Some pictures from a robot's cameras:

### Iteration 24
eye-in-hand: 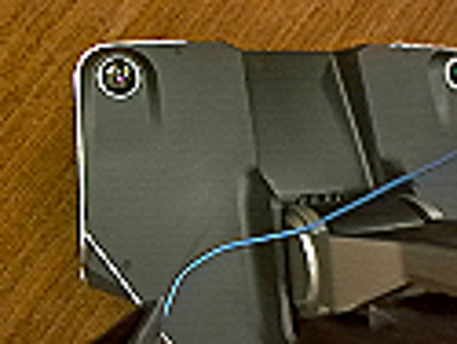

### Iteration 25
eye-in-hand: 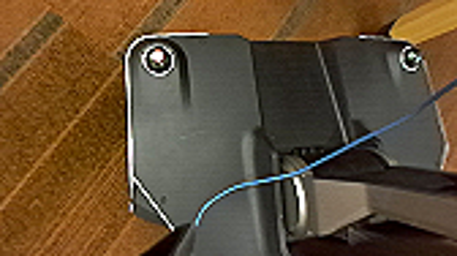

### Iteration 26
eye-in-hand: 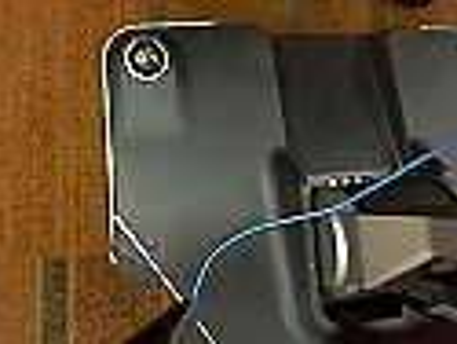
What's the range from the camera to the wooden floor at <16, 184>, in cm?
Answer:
65.7 cm.
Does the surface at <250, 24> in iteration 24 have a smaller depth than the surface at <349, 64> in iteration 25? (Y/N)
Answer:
N.
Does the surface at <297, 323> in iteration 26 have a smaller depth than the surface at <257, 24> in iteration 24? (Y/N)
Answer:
Y.
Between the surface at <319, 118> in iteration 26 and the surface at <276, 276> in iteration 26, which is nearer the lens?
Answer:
The surface at <276, 276> in iteration 26.
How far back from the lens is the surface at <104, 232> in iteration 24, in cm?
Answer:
39.1 cm.
